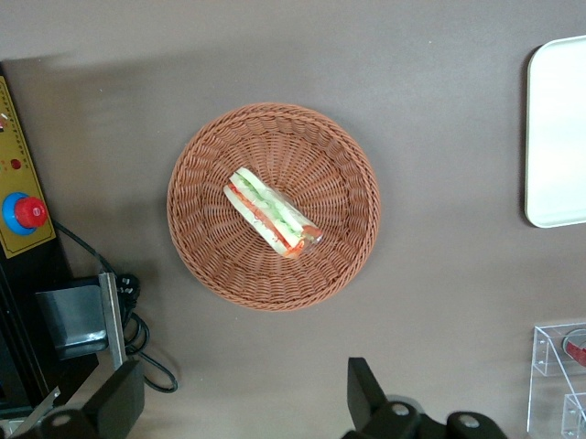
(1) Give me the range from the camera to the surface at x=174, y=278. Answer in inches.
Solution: 22.4 in or so.
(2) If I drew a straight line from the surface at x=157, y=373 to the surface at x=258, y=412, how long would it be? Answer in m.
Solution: About 0.190 m.
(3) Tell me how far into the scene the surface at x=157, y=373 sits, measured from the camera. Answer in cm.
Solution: About 61.1 cm.
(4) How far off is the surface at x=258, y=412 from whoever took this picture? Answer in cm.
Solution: Close to 63.2 cm.
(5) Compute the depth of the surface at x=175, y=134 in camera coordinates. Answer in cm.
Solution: About 51.6 cm.
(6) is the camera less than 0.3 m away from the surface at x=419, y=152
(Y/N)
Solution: N.
